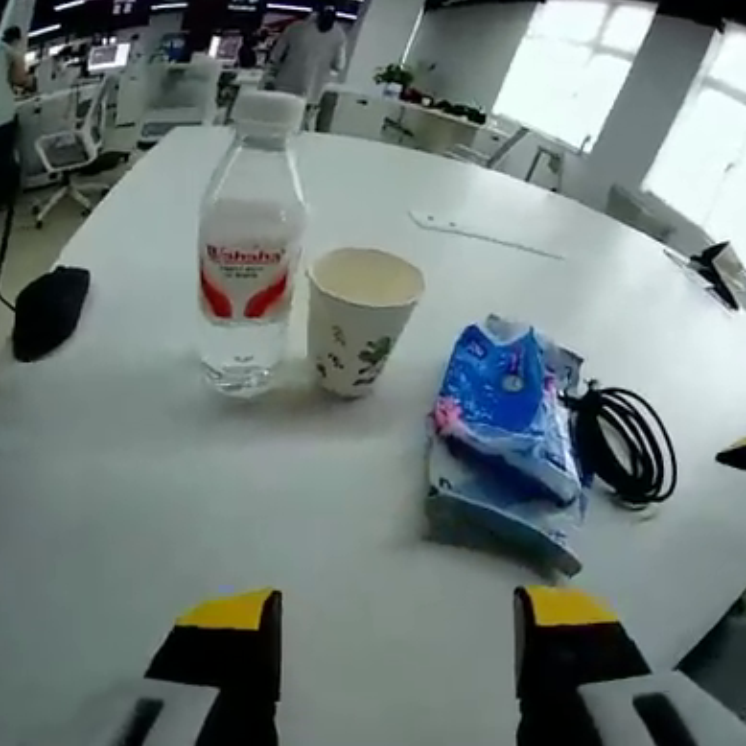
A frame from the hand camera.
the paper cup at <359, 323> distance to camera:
215 millimeters.
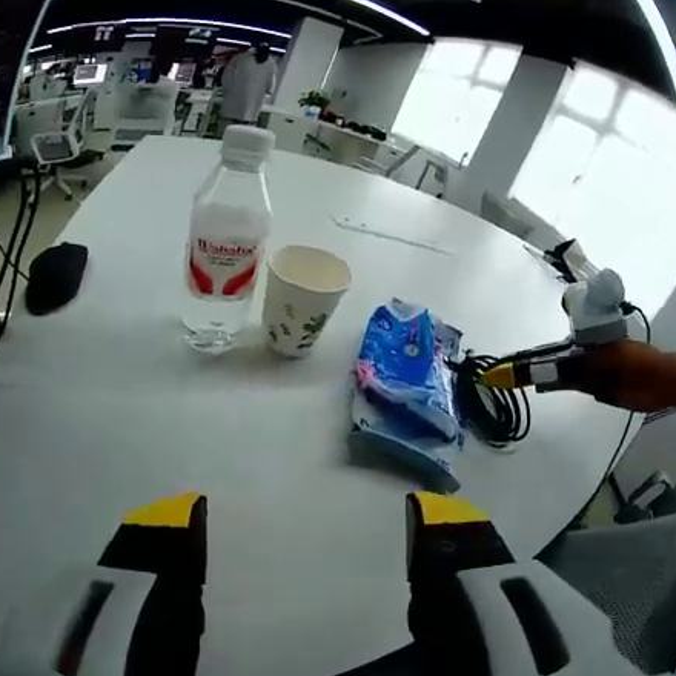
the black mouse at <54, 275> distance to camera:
236 millimeters.
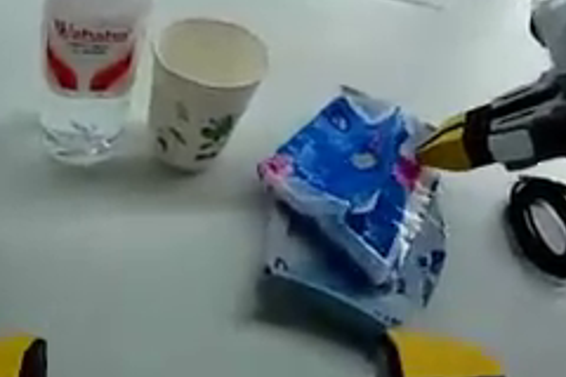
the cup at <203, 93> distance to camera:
269 millimeters.
